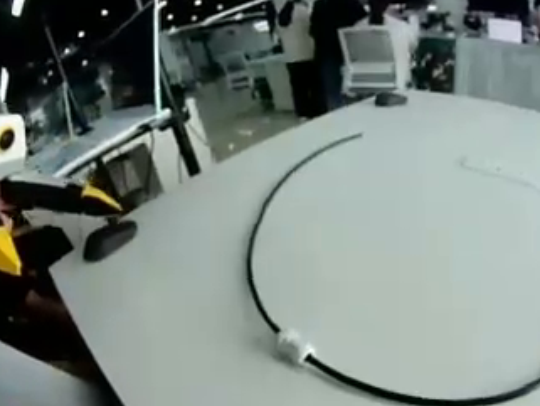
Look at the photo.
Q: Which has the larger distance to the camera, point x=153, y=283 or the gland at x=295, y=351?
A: Point x=153, y=283 is further.
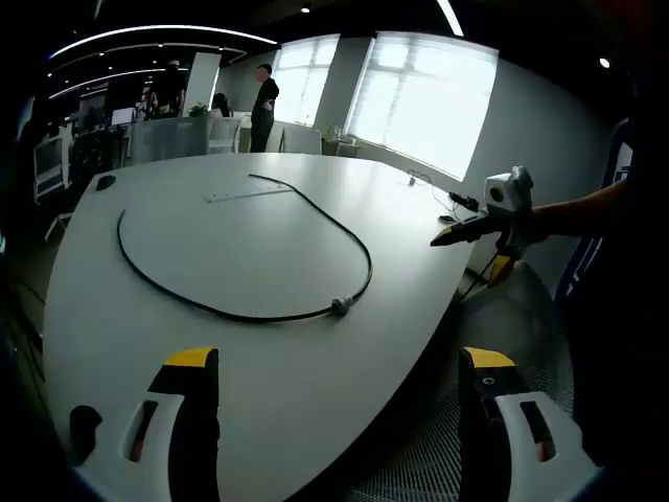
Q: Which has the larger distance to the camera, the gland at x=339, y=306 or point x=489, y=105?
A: Point x=489, y=105 is further.
